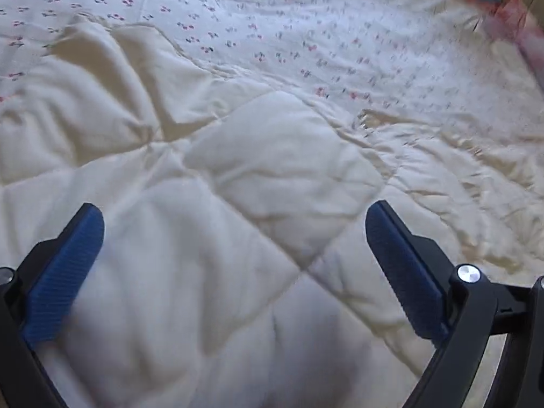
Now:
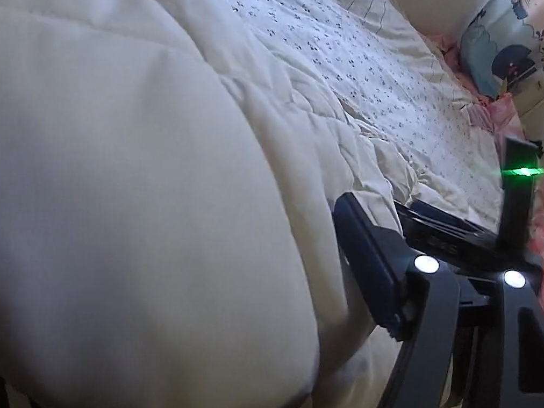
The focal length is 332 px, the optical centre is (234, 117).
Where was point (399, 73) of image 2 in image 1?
[406, 24]
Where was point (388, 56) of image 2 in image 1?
[386, 7]
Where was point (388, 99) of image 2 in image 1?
[407, 63]
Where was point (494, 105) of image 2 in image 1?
[503, 10]
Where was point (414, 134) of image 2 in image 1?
[446, 93]
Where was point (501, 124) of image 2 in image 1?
[517, 28]
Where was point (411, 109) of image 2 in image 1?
[432, 60]
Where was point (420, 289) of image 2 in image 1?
on the gripper
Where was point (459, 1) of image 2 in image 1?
out of view
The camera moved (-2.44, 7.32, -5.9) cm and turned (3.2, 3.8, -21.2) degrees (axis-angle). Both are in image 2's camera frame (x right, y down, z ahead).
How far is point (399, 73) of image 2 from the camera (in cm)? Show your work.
Match in image 1: (406, 24)
Lens distortion: too large to triangulate
Depth ≈ 68.1 cm
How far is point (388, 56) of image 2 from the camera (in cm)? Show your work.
Match in image 1: (386, 7)
Lens distortion: too large to triangulate
Depth ≈ 75.9 cm
